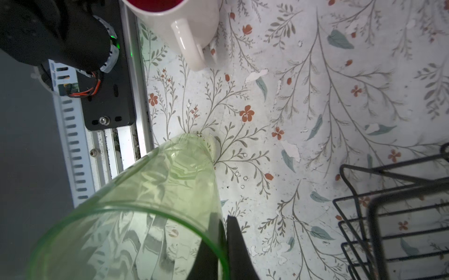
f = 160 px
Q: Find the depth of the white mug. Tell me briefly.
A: 0.137 m.
